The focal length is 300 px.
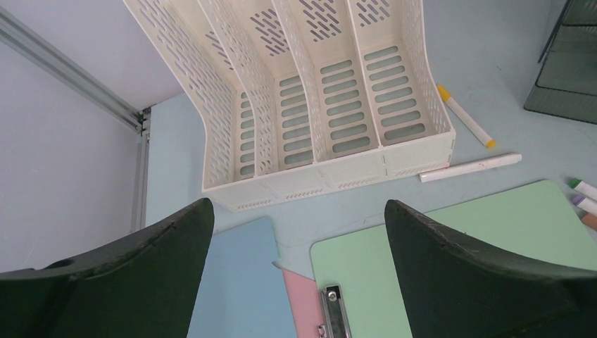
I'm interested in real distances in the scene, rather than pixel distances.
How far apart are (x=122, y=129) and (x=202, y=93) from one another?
317 millimetres

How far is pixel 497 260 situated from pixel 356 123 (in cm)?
41.6

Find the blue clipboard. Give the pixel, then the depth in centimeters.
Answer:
[235, 282], 43.1 centimeters

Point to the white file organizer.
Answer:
(317, 92)

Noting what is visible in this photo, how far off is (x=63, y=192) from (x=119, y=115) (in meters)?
0.229

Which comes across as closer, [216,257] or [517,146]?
[517,146]

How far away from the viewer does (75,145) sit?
0.538m

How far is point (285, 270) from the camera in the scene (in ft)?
1.365

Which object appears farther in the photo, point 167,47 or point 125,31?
point 125,31

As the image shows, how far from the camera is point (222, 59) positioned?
52.4cm

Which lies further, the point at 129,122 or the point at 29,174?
the point at 129,122

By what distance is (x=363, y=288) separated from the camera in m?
0.375

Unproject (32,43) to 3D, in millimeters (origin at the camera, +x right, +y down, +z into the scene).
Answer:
(-444, -210, 497)

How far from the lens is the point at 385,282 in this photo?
14.55 inches

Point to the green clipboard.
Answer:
(479, 232)

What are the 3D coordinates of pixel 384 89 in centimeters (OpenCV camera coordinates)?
(13.5, -13.0, 48.6)

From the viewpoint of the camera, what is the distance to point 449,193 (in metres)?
0.390

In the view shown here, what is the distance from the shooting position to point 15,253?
40.0 centimetres

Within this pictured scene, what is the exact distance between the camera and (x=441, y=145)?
0.349 metres

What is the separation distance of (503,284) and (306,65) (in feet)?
1.466
